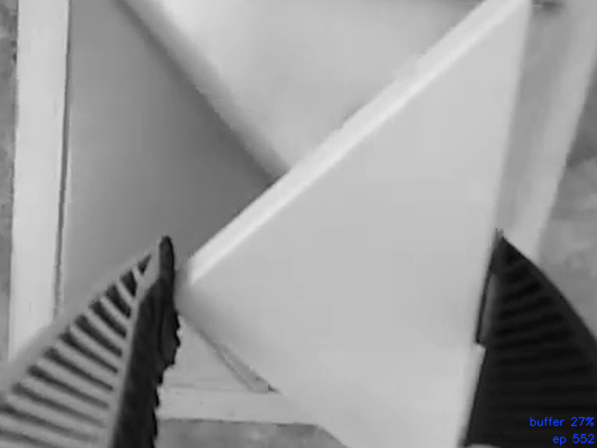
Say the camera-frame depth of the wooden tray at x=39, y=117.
The depth is 143 millimeters.

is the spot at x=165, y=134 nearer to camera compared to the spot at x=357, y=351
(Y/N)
N

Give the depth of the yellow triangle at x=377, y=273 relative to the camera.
Around 108 millimeters.

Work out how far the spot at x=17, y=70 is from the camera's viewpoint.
Somewhere near 145 millimeters.

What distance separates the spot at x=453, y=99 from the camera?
Roughly 95 millimeters.

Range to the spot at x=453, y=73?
It's 93 millimeters away.

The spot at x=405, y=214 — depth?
Roughly 103 millimeters from the viewpoint.

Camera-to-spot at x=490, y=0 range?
93 millimeters from the camera.

